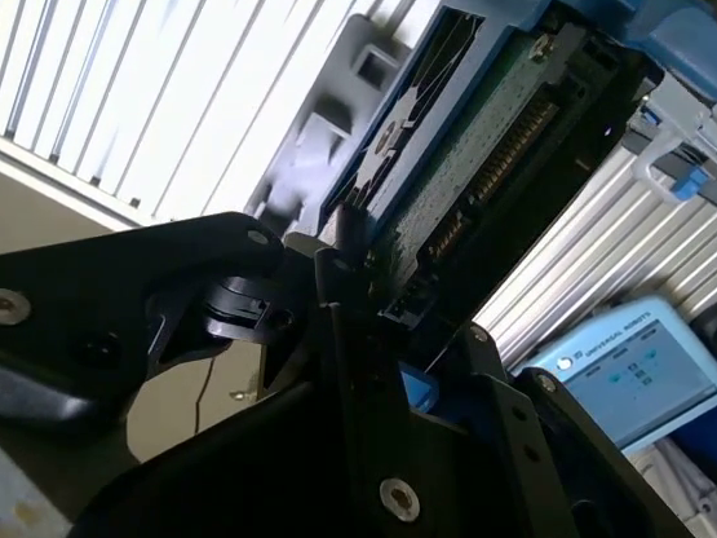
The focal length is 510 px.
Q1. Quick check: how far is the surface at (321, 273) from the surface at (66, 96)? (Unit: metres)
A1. 0.46 metres.

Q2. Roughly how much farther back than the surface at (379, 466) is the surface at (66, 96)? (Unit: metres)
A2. 0.39 metres.

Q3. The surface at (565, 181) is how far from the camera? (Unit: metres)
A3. 0.10 metres.

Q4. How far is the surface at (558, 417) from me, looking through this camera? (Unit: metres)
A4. 0.10 metres.

